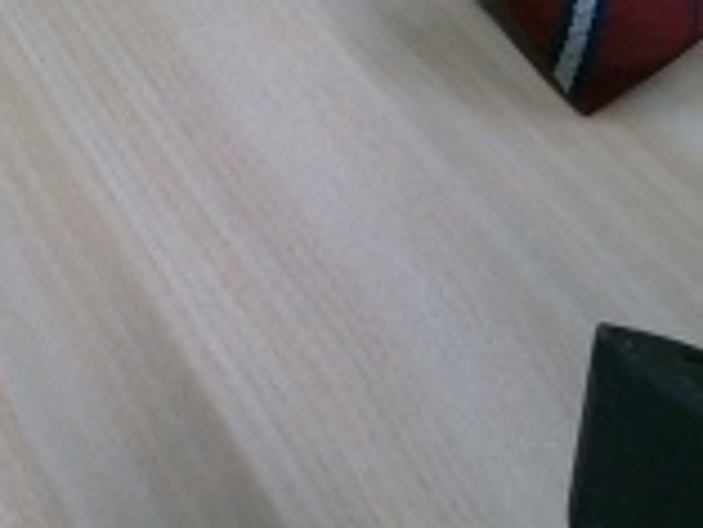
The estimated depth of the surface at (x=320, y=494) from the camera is 0.146 meters.
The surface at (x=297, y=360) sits 0.154 meters from the camera.
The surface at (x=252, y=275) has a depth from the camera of 0.159 meters.
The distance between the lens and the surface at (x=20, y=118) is 0.166 meters.
